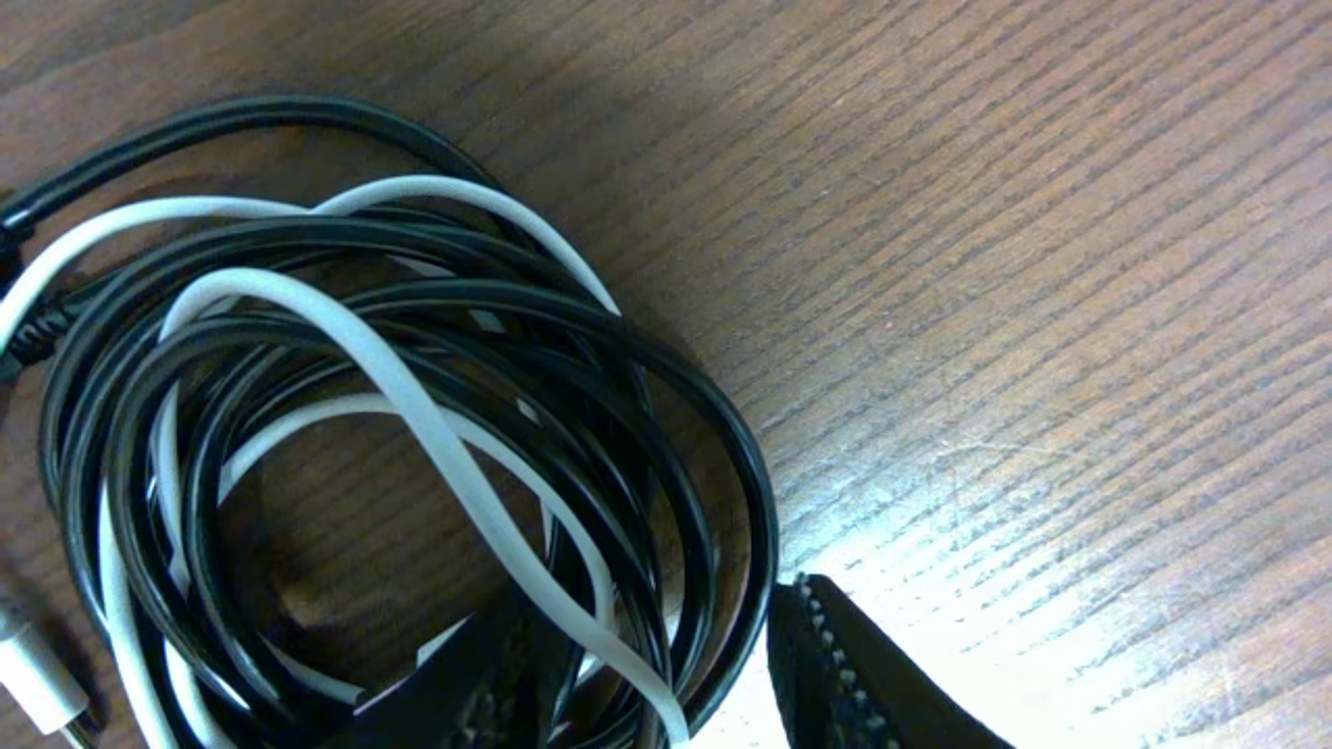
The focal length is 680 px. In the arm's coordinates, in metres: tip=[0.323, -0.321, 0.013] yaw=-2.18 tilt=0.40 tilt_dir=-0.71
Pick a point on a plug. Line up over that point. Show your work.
Plug: at (38, 683)
Spot straight below the gripper: (662, 599)
Error right in the picture ≈ -0.103 m
Error up in the picture ≈ -0.019 m
Picture right, in the arm's axes = (cos(yaw), sin(yaw)) = (cos(-2.18), sin(-2.18)) = (-0.572, -0.820)
Picture up, in the arm's axes = (-sin(yaw), cos(yaw)) = (0.820, -0.572)
Move = error right × picture right + error up × picture up = -0.103 × (-0.572, -0.820) + (-0.019) × (0.820, -0.572) = (0.043, 0.095) m
Target = tip + move = (0.323, -0.321) + (0.043, 0.095) = (0.366, -0.226) m
Distance to move = √(0.043² + 0.095²) = 0.104 m
Lined up before moving (within 0.02 m)? 0.104 ≥ 0.02, so no
